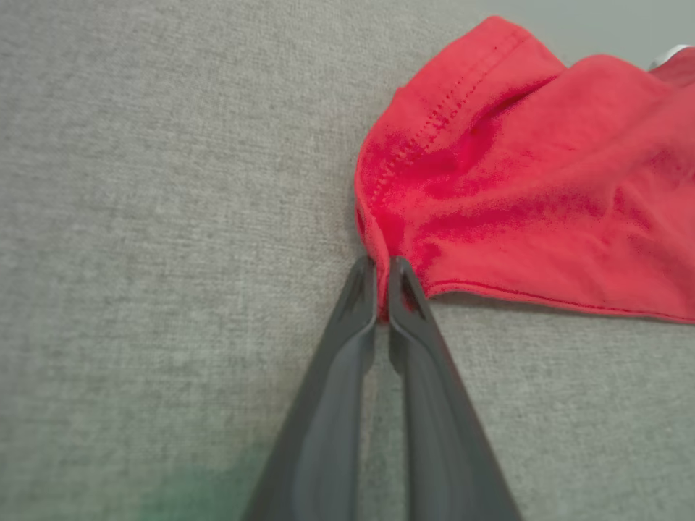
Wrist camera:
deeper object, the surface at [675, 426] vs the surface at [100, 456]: the surface at [675, 426]
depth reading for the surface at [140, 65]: 110 millimetres
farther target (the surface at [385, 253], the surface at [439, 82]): the surface at [439, 82]
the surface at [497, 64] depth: 135 millimetres
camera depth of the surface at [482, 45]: 139 millimetres
